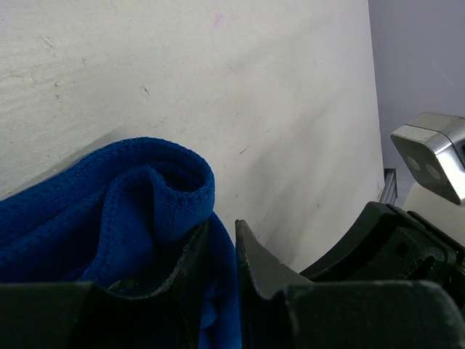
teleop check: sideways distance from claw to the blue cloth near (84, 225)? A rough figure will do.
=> 2 inches to the left
